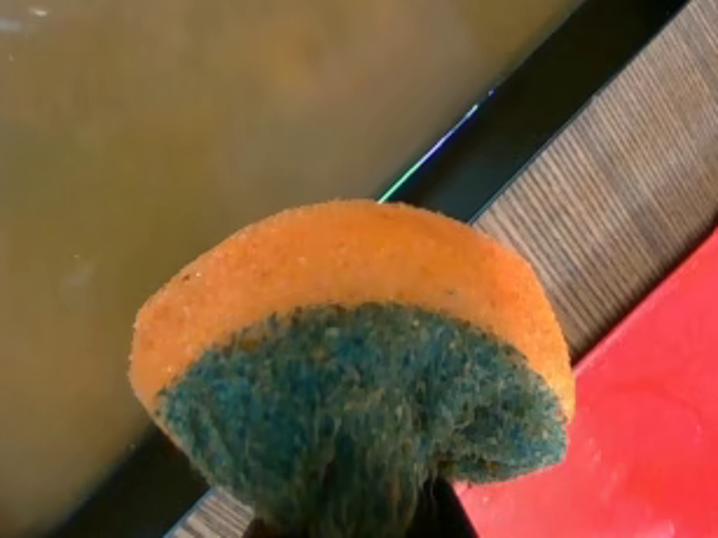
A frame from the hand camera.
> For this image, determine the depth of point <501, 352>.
I'd estimate 0.074 m.
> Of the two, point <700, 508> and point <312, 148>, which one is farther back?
That's point <700, 508>.
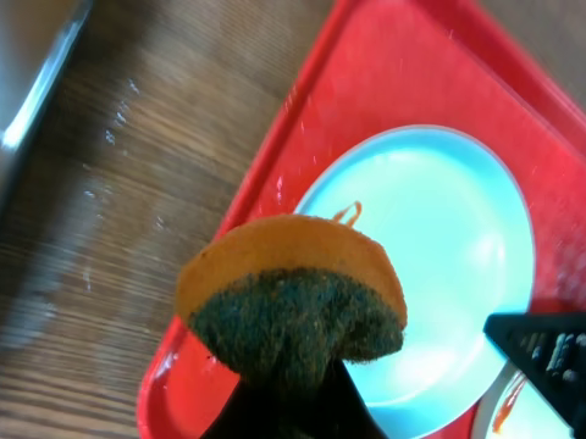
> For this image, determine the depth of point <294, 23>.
I'd estimate 0.207 m.
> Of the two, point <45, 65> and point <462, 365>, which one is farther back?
That's point <462, 365>.
